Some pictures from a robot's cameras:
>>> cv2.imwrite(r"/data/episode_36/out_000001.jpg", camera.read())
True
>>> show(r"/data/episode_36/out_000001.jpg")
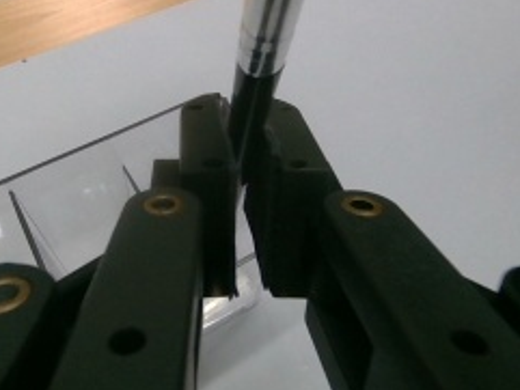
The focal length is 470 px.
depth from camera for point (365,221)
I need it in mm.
80
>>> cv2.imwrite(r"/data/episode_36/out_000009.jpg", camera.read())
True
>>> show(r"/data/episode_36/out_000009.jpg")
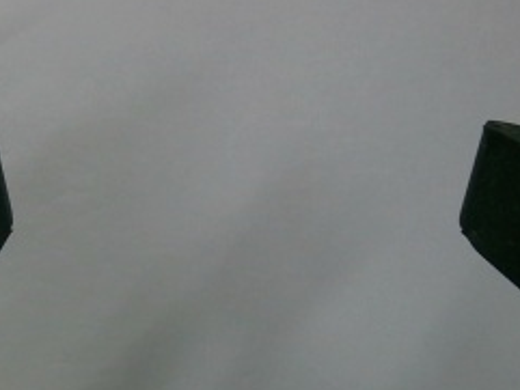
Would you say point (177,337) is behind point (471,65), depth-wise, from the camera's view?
No
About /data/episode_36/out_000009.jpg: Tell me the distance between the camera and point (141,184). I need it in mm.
182
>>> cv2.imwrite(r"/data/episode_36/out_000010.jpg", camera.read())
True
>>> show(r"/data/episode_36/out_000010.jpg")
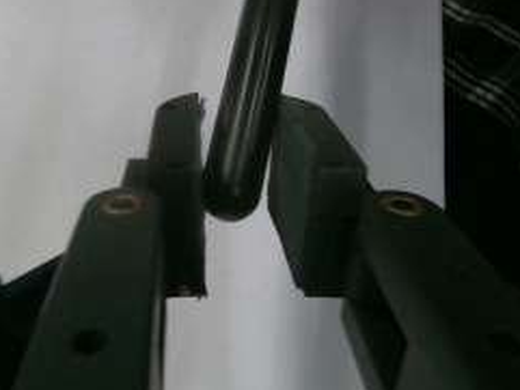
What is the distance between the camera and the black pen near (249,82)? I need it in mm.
98
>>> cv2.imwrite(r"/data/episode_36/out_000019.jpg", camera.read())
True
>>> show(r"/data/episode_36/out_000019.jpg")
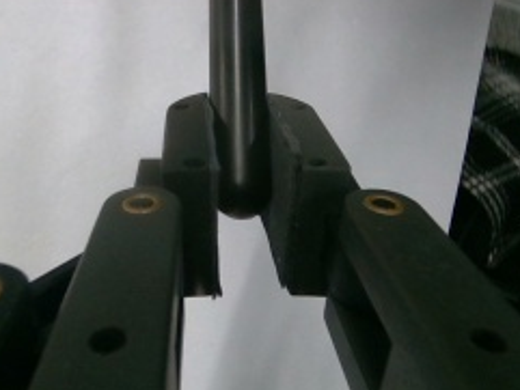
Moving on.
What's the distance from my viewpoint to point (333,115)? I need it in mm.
209
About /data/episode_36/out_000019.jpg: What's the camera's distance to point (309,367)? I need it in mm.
165
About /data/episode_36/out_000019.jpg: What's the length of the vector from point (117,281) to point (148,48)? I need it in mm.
171
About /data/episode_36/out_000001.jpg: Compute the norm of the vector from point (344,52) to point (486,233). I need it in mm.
155
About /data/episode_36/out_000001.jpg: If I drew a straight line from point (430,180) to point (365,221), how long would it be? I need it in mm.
236
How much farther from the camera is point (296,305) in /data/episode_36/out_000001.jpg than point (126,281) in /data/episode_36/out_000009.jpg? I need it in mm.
85
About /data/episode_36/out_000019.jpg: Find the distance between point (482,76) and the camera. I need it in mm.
309
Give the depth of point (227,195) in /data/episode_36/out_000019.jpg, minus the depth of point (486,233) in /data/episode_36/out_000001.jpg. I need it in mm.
-177
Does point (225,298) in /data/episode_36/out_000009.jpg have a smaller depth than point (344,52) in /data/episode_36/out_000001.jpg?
Yes
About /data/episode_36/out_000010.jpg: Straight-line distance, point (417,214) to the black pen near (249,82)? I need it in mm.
43
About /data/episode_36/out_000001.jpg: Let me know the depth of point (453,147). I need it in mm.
313
